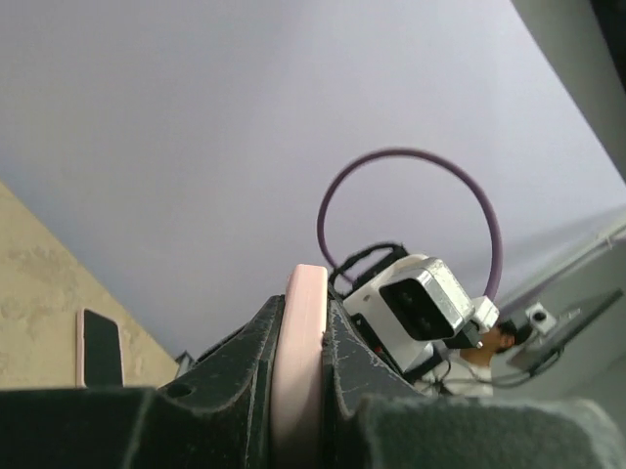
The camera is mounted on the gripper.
- distance from camera to the surface at 99,54? Tell me briefly.
- 692 mm.
- Tell me which of the surface at 114,230 and the surface at 558,49 is more distant from the lens. Answer in a sentence.
- The surface at 558,49 is the farther one.
- Need to know the nearer one: the surface at 592,285 or the surface at 299,437. Answer in a sentence.
- That would be the surface at 299,437.
- what is distance of the surface at 348,307 to the camera
Tell me briefly.
- Approximately 259 mm.
- For the log: distance between the surface at 299,437 and the surface at 419,136? Tell me briefly.
- Looks like 741 mm.
